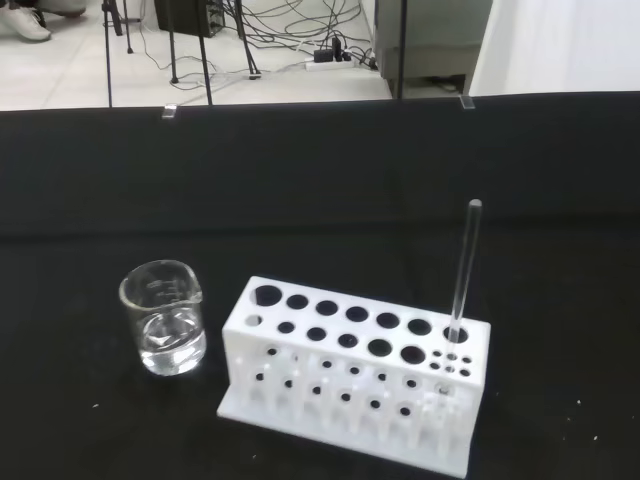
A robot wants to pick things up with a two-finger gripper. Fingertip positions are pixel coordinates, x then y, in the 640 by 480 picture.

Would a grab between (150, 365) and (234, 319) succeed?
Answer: No

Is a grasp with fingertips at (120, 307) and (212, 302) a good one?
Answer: Yes

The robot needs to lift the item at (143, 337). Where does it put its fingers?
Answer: [[114, 316], [209, 291]]

